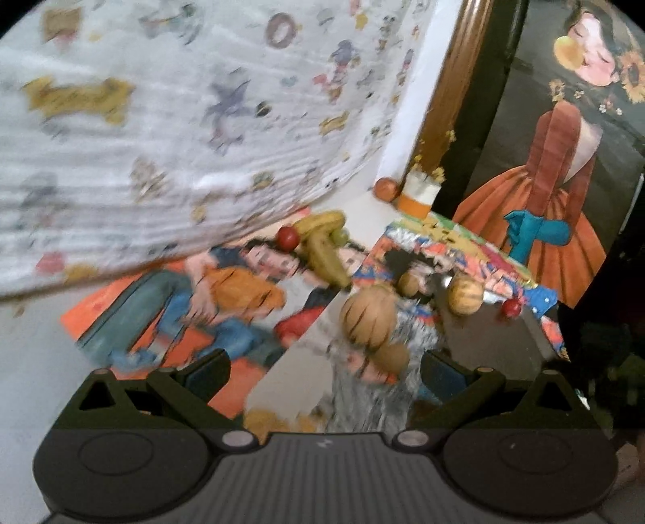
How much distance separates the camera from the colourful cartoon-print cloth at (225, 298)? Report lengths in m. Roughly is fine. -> 0.25 m.
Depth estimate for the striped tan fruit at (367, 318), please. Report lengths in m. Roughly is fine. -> 0.24 m.
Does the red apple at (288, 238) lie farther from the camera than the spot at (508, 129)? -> No.
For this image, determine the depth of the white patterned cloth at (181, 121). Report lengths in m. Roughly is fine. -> 0.17 m.
